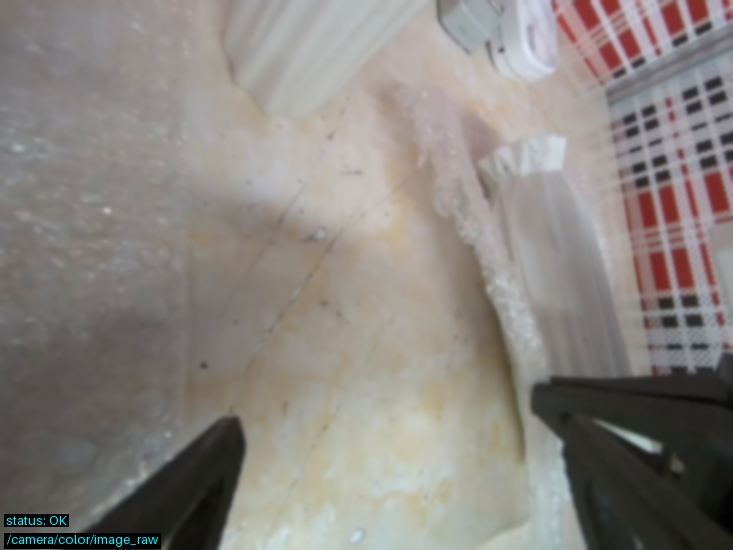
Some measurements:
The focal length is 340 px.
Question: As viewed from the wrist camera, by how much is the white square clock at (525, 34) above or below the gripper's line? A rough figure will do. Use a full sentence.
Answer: In gripper coordinates, the vertical delta from the gripper's pointing axis to the white square clock at (525, 34) is 4 inches up.

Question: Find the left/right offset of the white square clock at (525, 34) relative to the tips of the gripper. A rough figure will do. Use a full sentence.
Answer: To line the gripper up with the white square clock at (525, 34), it needs to move 5 inches right.

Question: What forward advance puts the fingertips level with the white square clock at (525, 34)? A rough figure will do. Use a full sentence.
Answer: In the gripper's forward direction, the gap from the tips to the white square clock at (525, 34) measures 14 inches.

